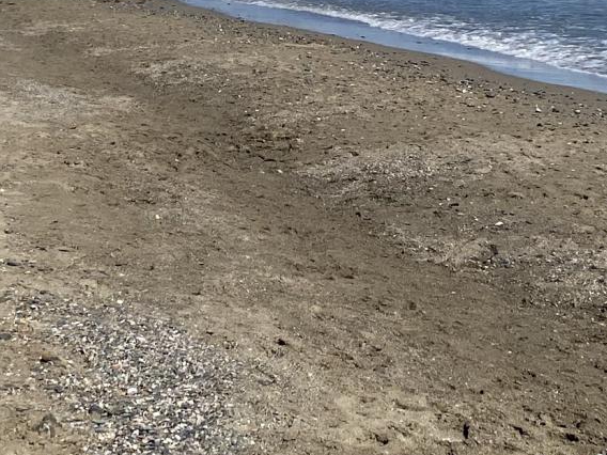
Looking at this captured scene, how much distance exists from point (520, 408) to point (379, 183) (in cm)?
360

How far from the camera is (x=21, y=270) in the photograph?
6.20 m

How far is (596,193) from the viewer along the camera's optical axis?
7.88 m

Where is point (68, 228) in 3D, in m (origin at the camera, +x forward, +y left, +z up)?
(7.05, 1.51, 0.00)

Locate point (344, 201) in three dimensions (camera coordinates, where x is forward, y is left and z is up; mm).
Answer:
(7961, -306, 194)

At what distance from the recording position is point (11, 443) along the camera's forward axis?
437cm

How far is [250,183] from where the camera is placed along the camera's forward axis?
8.38 m

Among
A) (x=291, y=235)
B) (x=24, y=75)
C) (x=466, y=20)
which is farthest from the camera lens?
(x=466, y=20)

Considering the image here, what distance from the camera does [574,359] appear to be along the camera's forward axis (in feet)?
17.9

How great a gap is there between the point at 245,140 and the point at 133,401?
16.8 feet

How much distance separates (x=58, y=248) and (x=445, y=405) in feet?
9.28

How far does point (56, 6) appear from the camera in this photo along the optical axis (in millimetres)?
18438

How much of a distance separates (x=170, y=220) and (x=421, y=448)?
3.32 m

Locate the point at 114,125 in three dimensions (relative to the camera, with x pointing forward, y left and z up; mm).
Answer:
(9964, 1728, 939)

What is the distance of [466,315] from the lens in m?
5.99

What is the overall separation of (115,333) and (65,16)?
12.7 m

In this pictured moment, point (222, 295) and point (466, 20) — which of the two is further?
point (466, 20)

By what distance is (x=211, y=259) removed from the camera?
6.66 m

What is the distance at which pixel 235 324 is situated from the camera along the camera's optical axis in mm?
5694

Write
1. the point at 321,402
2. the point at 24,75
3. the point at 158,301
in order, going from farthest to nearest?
1. the point at 24,75
2. the point at 158,301
3. the point at 321,402

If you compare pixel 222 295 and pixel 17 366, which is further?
pixel 222 295

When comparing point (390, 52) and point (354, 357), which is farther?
point (390, 52)

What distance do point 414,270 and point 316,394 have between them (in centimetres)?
188
